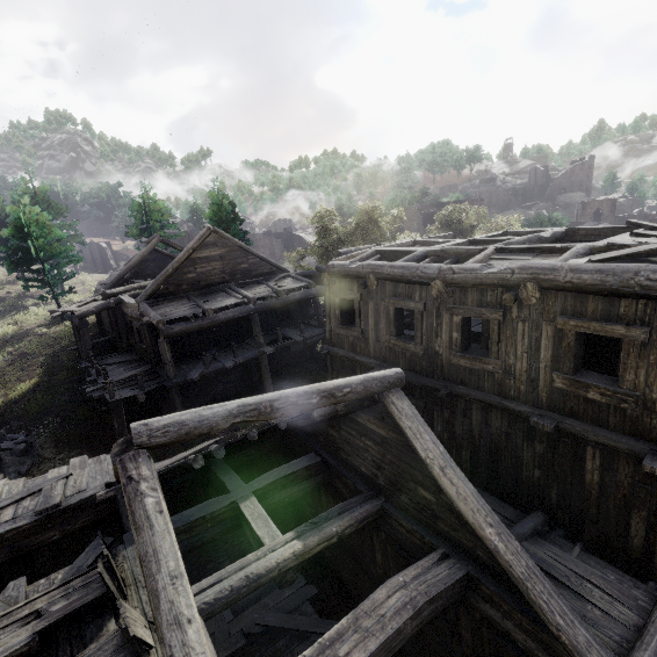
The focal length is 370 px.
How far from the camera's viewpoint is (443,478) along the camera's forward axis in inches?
255

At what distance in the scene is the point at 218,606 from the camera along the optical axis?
236 inches

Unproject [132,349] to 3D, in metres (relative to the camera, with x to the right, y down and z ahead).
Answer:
(-11.10, 1.24, 20.74)

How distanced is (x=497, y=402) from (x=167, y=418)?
683 centimetres

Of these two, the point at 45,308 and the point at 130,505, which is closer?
the point at 130,505

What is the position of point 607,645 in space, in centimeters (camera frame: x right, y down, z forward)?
(394, 450, 521)

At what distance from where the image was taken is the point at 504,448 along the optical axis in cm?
856

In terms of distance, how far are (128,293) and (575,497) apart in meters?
22.0

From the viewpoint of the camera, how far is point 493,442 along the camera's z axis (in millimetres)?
8739

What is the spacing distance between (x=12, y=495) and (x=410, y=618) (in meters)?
10.0

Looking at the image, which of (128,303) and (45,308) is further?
(45,308)

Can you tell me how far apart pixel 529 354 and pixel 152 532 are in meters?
7.33

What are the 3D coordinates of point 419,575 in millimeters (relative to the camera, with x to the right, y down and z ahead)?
(1524, 4143, 6141)

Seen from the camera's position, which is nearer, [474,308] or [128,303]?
[474,308]

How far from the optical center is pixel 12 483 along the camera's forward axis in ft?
33.0

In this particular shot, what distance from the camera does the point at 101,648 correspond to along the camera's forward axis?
195 inches

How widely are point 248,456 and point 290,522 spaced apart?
362cm

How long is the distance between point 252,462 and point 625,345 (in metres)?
9.73

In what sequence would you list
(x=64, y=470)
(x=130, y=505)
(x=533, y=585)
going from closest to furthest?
(x=130, y=505) < (x=533, y=585) < (x=64, y=470)

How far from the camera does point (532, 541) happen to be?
23.4 ft

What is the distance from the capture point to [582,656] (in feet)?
15.9

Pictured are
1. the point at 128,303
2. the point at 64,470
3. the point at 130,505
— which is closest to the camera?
the point at 130,505

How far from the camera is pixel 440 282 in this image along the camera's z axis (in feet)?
29.3
